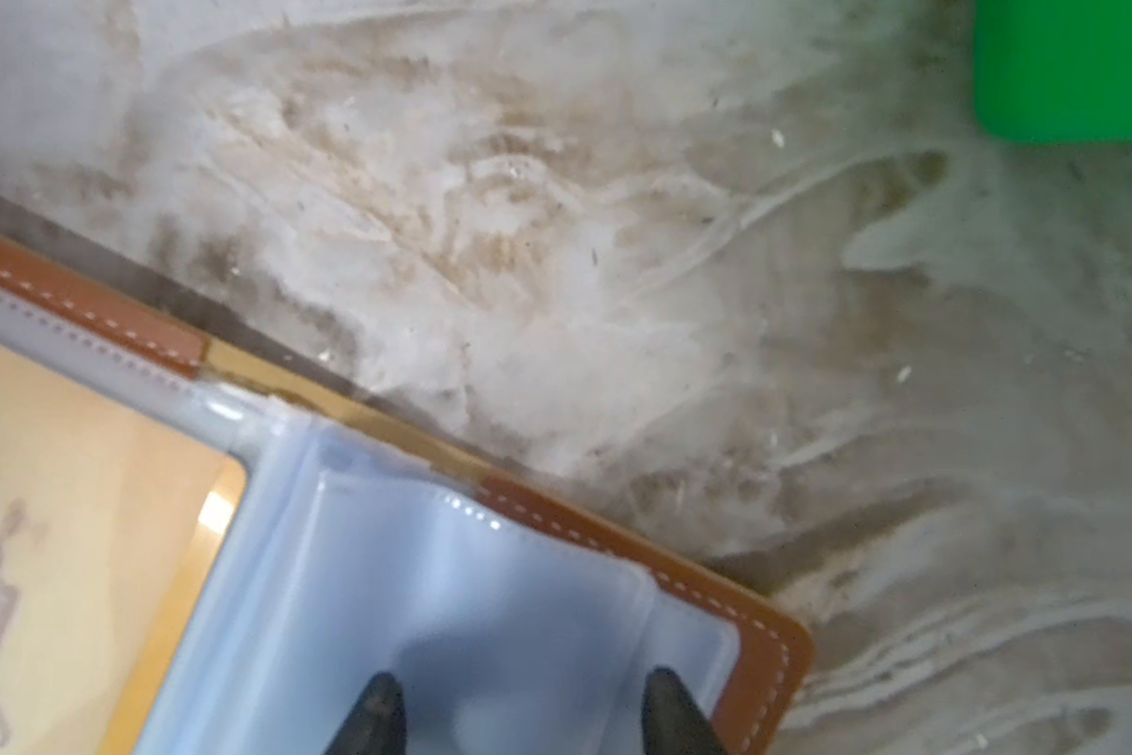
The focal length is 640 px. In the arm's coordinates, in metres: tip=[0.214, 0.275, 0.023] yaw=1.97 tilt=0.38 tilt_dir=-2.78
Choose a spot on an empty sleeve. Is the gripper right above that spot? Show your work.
Empty sleeve: at (517, 597)
Spot straight below the gripper: (520, 707)
Error right in the image ≈ -0.001 m
Error up in the image ≈ 0.016 m
Image right, in the arm's axes = (cos(yaw), sin(yaw)) = (cos(1.97), sin(1.97)) = (-0.389, 0.921)
Image up, in the arm's axes = (-sin(yaw), cos(yaw)) = (-0.921, -0.389)
Move = error right × image right + error up × image up = -0.001 × (-0.389, 0.921) + 0.016 × (-0.921, -0.389) = (-0.014, -0.007) m
New position = tip + move = (0.214, 0.275) + (-0.014, -0.007) = (0.200, 0.268) m
Distance to move = √((-0.014)² + (-0.007)²) = 0.016 m
Lined up (within 0.02 m)? 0.016 < 0.02, so yes
